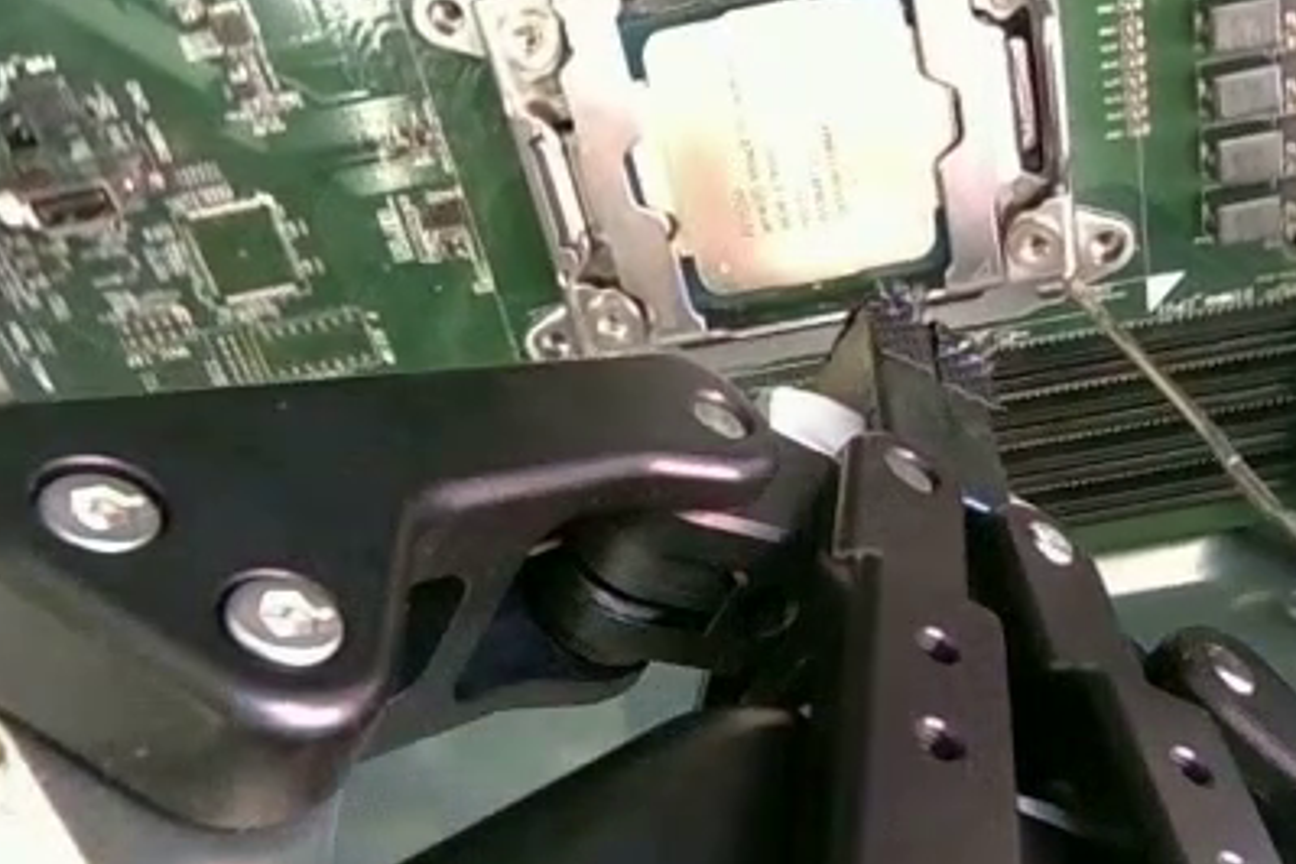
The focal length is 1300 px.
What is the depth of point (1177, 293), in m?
0.217
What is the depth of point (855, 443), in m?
0.123
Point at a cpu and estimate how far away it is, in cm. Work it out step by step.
Location: (781, 154)
Endpoints: (634, 169), (955, 115)
Size in pixels = √((955 - 634)² + (169 - 115)²) = 326 px
Physical size ≈ 4.9 cm
Distance = focal length × physical size / size in pixels = 1300 × 4.9 / 326 = 19.5 cm
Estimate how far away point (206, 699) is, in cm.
6.5
